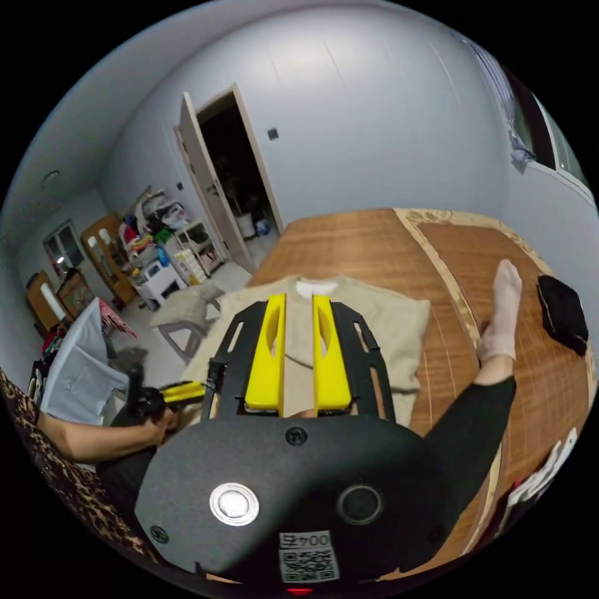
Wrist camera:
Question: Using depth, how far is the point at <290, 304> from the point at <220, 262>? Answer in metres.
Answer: 2.33 m or so.

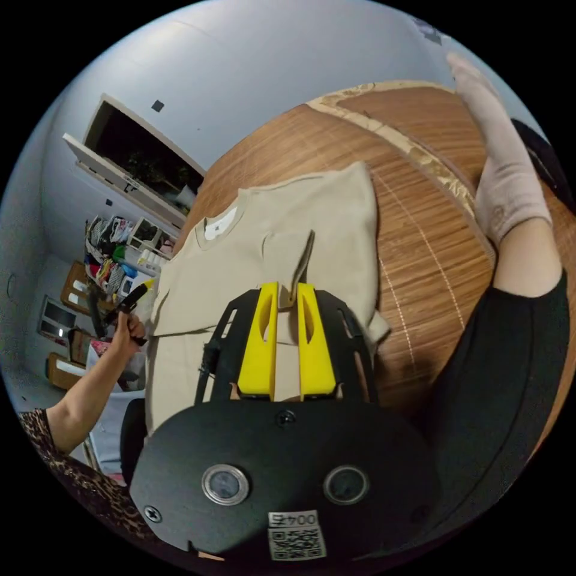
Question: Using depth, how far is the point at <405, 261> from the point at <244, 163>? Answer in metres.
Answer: 0.73 m or so.

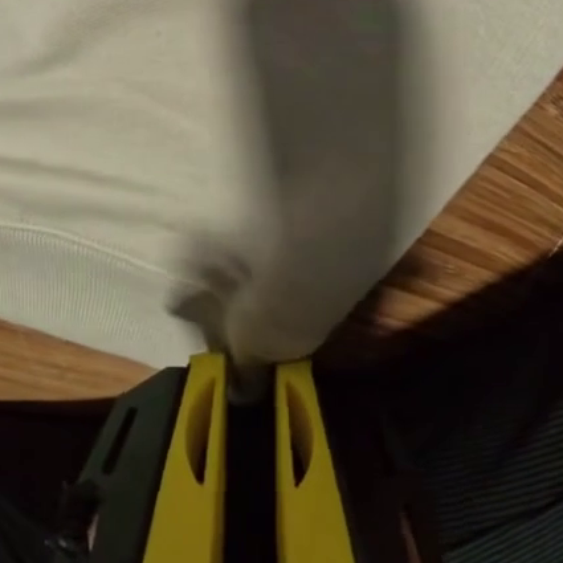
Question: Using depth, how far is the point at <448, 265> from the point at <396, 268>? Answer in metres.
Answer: 0.02 m or so.

